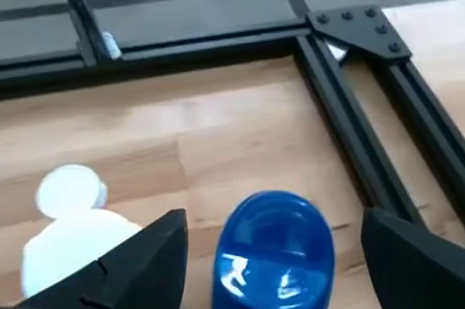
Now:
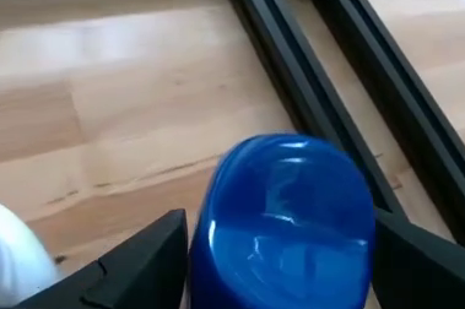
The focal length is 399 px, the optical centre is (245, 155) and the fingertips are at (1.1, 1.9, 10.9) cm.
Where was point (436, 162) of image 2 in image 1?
out of view
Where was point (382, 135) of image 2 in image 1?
[430, 189]
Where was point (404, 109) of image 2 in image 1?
[449, 166]
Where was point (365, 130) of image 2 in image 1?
[410, 184]
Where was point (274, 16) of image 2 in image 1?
[334, 89]
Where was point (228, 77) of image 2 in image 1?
[297, 140]
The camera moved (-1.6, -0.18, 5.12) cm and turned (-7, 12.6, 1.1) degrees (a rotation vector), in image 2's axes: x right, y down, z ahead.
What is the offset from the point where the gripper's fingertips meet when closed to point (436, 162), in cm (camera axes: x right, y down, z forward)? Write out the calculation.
In image 1: out of view, so can't triangulate
Depth by eye ≈ 19.9 cm
Right of the camera = (x - centre x) * depth / focal length = (436 - 245) * 19.9 / 399 = 9.5 cm
Down from the camera = (y - centre y) * depth / focal length = (162 - 155) * 19.9 / 399 = 0.3 cm
Offset = (right, down, depth) - fingertips = (9.5, 0.3, 19.9) - (1.1, 1.9, 10.9) = (8.4, -1.6, 9.0) cm
Between the fingers? no
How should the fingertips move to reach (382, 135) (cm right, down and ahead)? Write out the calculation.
In image 1: (430, 189)
Lens distortion: small
Corrected for the turn = (430, 189) rotated by (7, -12.6, -1.1) degrees = (332, 137)
Disparity in x = 332 - 382 = -50 px
Pixels from centre = 332 - 245 = 87 px
Depth = (focal length * move right - pixels from centre * move ahead) / disparity = (399 * (-1.6) - 87 * 5.12) / (-50) = (-638.4 - 445.44) / (-50) = -1083.84 / (-50) = 21.7 cm
Right of the camera = (x - centre x) * depth / focal length = (382 - 245) * 21.7 / 399 = 7.5 cm
Down from the camera = (y - centre y) * depth / focal length = (135 - 155) * 21.7 / 399 = -1.1 cm
Offset = (right, down, depth) - fingertips = (7.5, -1.1, 21.7) - (1.1, 1.9, 10.9) = (6.4, -3.0, 10.8) cm
Between the fingers? no
